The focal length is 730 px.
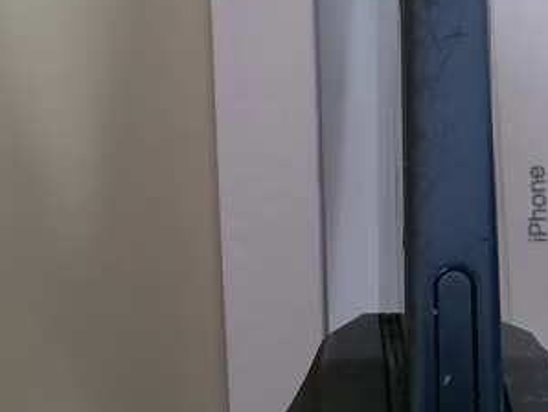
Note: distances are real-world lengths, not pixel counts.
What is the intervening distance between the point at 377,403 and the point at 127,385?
5.4cm

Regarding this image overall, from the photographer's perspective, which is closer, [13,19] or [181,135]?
[13,19]

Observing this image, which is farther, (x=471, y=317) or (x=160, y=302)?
(x=160, y=302)

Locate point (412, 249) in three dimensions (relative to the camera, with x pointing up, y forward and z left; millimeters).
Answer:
(-4, 65, -13)

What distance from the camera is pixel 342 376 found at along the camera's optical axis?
0.075 metres

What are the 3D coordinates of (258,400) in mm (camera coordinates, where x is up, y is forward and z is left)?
(-35, 128, 3)

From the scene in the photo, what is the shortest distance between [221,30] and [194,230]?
35mm

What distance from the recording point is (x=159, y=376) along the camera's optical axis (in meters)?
0.117

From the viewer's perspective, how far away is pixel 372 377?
74 mm

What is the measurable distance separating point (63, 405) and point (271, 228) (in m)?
0.044

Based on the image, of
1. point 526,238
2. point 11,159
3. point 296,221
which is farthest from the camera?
point 526,238

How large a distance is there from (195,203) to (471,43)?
0.066m

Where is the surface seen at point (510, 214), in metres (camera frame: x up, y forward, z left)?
(-0.003, 0.265, -0.089)

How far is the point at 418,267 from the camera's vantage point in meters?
0.064

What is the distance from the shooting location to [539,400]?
2.71 inches

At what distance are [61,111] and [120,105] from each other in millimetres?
11

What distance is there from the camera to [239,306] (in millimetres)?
129

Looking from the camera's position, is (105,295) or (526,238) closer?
(105,295)

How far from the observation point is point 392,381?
0.073 metres

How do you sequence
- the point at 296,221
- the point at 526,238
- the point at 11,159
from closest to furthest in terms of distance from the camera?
1. the point at 11,159
2. the point at 296,221
3. the point at 526,238

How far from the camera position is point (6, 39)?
0.099 meters

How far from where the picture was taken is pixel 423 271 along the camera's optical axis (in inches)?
2.52

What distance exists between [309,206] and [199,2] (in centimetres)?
4.0
